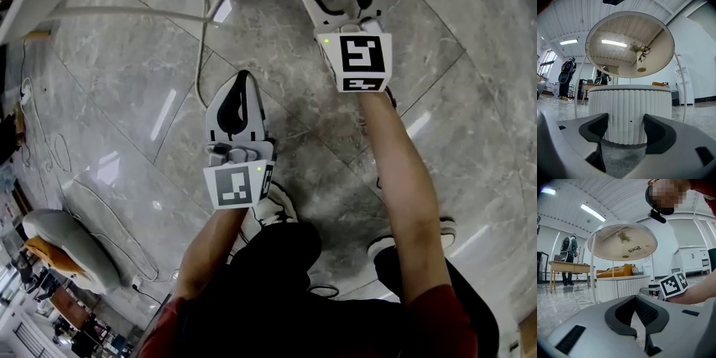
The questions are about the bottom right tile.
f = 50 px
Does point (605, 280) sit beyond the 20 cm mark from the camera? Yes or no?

yes

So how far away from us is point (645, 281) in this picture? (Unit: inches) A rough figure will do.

11 in

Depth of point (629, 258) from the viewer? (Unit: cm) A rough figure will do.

72 cm

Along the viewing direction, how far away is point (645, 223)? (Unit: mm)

1914 mm

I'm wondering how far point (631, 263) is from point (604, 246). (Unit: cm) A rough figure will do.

178 cm

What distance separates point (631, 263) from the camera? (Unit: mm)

2112 mm

